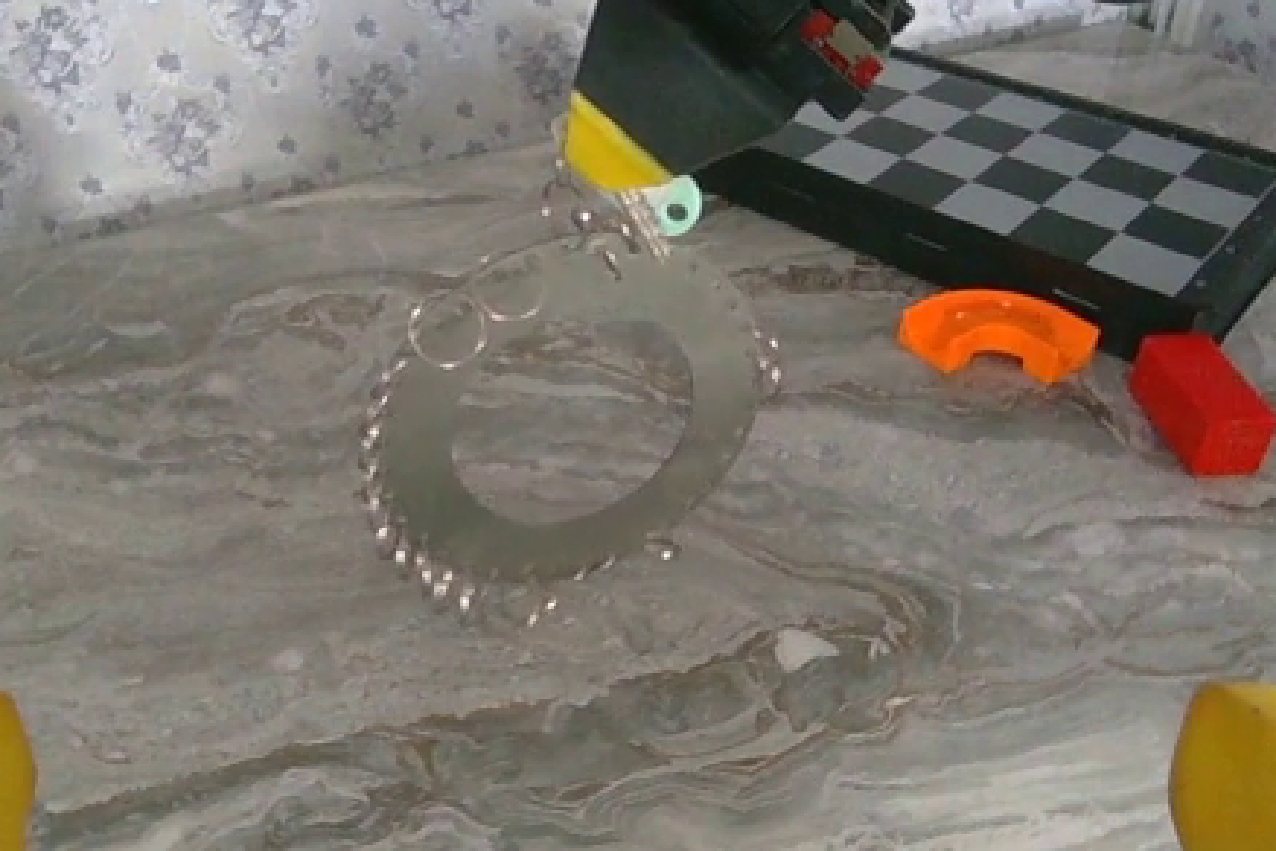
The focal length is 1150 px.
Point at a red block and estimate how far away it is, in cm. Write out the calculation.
Pixel: (1207, 406)
Endpoints: (1145, 341), (1257, 471)
Size in the image = √((1257 - 1145)² + (471 - 341)²) = 172 px
True size ≈ 6.9 cm
Depth = focal length × true size / size in the image = 1150 × 6.9 / 172 = 46.1 cm
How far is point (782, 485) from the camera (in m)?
0.468
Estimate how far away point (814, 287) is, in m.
0.590
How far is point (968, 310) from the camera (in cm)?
53.9
